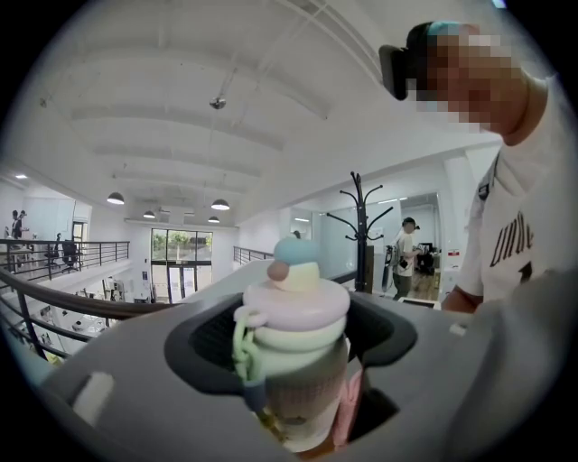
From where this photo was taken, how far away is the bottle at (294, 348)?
0.068 metres
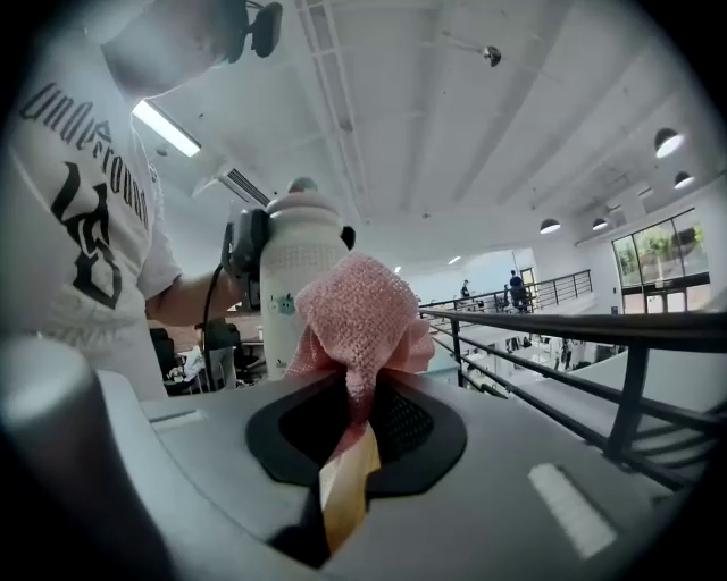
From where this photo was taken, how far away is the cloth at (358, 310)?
0.095 metres
